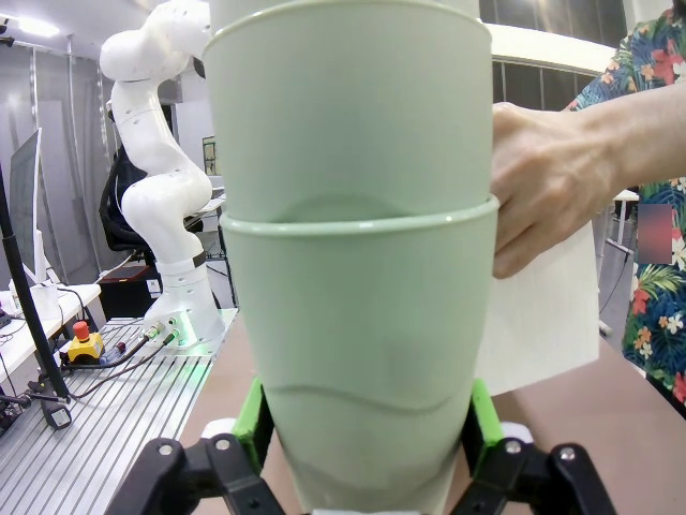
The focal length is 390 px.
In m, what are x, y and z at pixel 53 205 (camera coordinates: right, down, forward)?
(-2.716, -0.620, 2.838)

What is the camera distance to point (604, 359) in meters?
0.45

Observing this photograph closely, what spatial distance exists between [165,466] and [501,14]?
23.382ft

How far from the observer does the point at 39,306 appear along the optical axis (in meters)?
0.76

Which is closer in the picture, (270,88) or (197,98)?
(270,88)

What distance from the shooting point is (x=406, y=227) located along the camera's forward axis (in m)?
0.07

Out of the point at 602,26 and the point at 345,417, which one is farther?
the point at 602,26

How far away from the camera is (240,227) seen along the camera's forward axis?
0.08 metres

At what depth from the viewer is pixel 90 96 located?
3333 millimetres

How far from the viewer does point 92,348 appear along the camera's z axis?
77.1 centimetres

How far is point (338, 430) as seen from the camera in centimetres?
9.1

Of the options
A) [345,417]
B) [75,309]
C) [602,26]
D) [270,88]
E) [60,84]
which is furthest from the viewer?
[602,26]

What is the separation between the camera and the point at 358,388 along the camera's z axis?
8.4 cm

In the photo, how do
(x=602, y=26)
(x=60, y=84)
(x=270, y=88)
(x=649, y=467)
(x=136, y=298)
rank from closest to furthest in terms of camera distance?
(x=270, y=88)
(x=649, y=467)
(x=136, y=298)
(x=60, y=84)
(x=602, y=26)

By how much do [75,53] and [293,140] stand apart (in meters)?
4.62

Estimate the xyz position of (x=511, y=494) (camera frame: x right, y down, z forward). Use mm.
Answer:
(44, 58, 81)

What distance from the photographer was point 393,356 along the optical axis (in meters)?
0.08

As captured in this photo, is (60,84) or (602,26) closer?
(60,84)

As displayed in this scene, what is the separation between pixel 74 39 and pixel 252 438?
4.56 meters

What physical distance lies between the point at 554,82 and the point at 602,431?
707.6cm

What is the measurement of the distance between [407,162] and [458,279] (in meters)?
0.03

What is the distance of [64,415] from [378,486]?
76.0 centimetres

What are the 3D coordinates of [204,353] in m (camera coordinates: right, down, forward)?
(-0.318, 0.187, 0.826)
